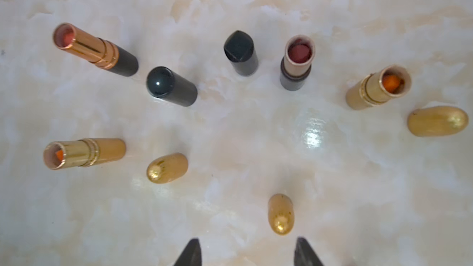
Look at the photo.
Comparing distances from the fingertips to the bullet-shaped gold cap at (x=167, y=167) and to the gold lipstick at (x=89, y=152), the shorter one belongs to the bullet-shaped gold cap.
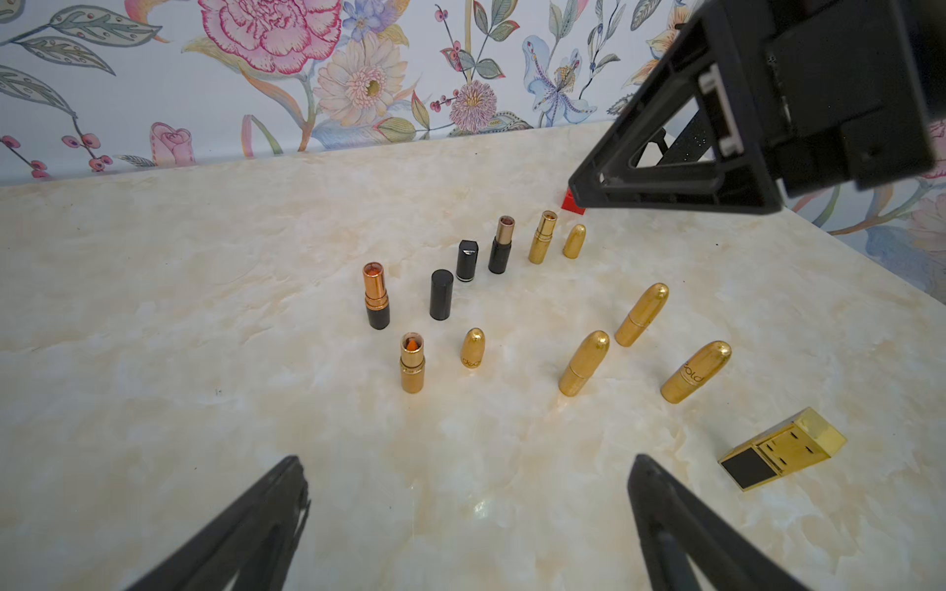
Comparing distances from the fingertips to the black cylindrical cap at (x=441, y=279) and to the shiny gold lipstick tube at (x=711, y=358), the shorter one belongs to the black cylindrical cap.
